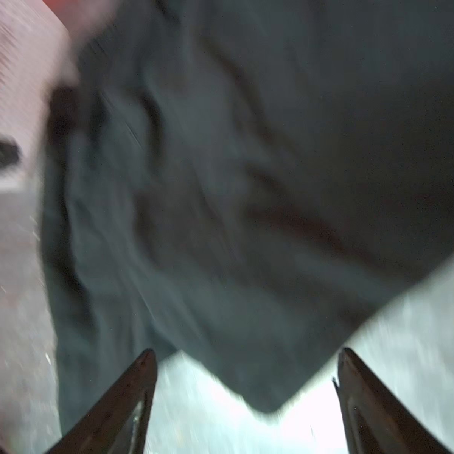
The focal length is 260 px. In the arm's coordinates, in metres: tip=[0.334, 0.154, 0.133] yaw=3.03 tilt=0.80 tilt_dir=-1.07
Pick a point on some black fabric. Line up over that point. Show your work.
Black fabric: at (286, 148)
Where the gripper would land: (319, 314)
Offset right in the picture ≈ -0.018 m
Offset up in the picture ≈ 0.125 m
Picture right, in the arm's axes = (cos(yaw), sin(yaw)) = (cos(3.03), sin(3.03)) = (-0.994, 0.111)
Picture up, in the arm's axes = (-sin(yaw), cos(yaw)) = (-0.111, -0.994)
Move = offset right * picture right + offset up * picture up = -0.018 * (-0.994, 0.111) + 0.125 * (-0.111, -0.994) = (0.004, -0.126) m
Target = tip + move = (0.334, 0.154) + (0.004, -0.126) = (0.338, 0.028) m
Length of the move = sqrt(0.004^2 + (-0.126)^2) = 0.126 m
Lined up before moving (within 0.02 m)? 0.126 >= 0.02, so no
